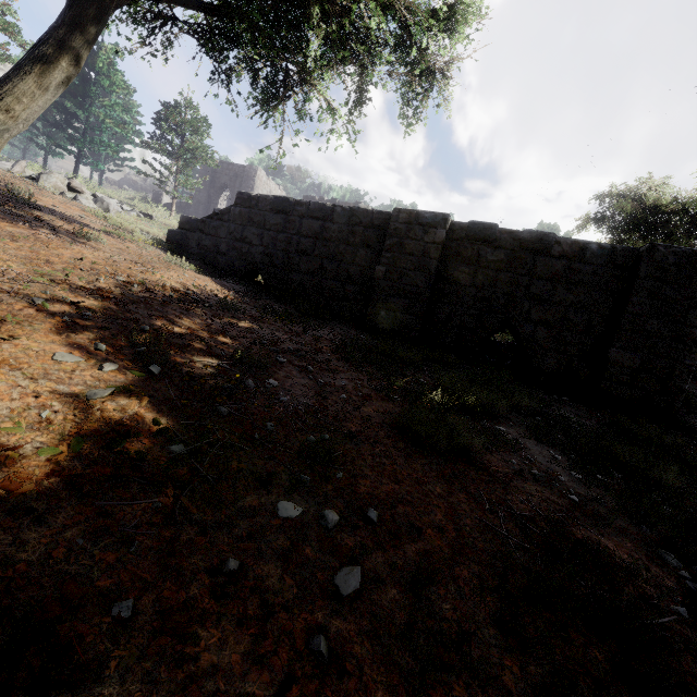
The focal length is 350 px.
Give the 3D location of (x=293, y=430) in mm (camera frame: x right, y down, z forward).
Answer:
(-421, 630, 2670)

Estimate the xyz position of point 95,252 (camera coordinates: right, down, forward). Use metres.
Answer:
(-3.75, -1.43, 5.17)

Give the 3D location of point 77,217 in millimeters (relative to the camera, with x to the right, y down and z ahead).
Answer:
(-6419, -3113, 8266)

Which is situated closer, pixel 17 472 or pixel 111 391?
pixel 17 472

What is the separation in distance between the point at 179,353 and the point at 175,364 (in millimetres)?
510

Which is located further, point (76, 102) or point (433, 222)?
point (76, 102)

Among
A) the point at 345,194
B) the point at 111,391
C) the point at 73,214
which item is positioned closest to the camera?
the point at 111,391

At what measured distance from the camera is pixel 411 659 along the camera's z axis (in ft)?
4.33

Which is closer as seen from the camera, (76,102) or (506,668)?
(506,668)

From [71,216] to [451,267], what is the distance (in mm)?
8797

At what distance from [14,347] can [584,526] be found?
4.14 metres

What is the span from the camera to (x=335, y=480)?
2213mm

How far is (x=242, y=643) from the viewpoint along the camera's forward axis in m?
1.17

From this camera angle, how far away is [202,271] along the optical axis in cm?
830

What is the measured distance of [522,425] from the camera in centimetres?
460

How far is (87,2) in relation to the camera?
3.75 metres

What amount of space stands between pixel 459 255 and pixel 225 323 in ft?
18.0

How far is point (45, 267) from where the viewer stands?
3908 mm

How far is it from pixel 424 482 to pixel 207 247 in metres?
9.86

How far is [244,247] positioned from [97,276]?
582cm

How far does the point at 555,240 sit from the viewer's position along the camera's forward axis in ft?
23.9

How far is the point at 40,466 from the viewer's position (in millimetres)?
1504

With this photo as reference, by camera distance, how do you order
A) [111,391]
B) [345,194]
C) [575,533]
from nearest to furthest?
1. [111,391]
2. [575,533]
3. [345,194]
